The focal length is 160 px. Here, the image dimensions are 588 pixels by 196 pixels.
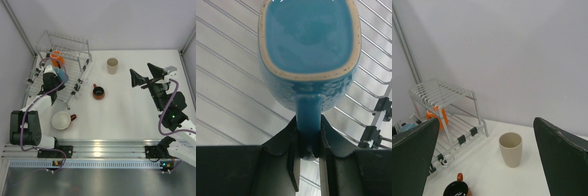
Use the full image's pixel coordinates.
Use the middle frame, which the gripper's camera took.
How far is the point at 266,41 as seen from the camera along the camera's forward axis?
0.079 meters

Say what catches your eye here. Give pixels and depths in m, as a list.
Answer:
- light blue mug (308,37): 0.080 m
- dish rack (225,81): 0.224 m

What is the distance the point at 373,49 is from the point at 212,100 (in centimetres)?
27.3

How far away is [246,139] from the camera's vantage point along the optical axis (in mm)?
220

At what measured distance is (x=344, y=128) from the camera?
24.8 centimetres

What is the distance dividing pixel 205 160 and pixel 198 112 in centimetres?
20.9

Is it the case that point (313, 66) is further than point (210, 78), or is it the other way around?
point (210, 78)

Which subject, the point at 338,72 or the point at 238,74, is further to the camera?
the point at 238,74

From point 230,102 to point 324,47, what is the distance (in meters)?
0.178

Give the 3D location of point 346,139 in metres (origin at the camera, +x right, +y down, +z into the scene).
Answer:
(0.029, 0.023, 0.086)

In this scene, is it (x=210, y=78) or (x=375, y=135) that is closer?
(x=375, y=135)

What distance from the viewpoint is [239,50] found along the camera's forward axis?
232 mm

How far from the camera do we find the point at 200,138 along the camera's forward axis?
21.2cm

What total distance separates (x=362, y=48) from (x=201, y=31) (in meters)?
0.251

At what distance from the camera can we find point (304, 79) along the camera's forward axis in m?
0.077

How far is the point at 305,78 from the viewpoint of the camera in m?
0.077

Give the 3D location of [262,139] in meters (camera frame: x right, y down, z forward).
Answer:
(-0.043, 0.057, 0.223)

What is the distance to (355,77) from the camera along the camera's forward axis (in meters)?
0.263
